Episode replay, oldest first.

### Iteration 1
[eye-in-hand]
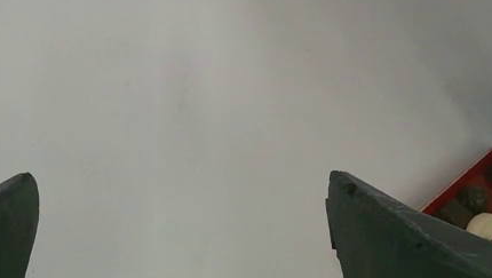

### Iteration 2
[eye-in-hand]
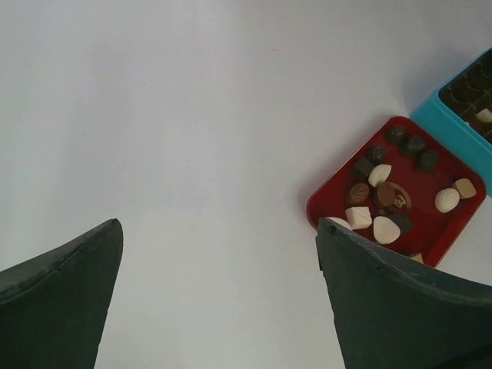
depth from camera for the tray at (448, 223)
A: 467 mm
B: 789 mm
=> A: 467 mm
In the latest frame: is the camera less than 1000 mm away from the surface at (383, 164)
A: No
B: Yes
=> B: Yes
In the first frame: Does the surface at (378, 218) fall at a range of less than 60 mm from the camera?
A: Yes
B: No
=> B: No
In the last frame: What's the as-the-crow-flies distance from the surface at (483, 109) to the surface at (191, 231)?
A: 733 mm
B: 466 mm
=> B: 466 mm
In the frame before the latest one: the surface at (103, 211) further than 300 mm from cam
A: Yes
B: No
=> A: Yes
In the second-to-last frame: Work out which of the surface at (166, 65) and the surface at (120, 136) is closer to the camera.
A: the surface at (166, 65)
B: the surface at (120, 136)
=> B: the surface at (120, 136)
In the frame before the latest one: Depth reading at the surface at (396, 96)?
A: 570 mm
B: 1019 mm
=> A: 570 mm
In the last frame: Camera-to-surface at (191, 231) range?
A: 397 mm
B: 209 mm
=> A: 397 mm
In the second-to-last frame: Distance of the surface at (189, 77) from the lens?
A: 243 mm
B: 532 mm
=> B: 532 mm
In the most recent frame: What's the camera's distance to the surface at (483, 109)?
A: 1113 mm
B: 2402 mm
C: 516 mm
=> C: 516 mm
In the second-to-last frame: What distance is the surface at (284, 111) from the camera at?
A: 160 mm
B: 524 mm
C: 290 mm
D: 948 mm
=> B: 524 mm
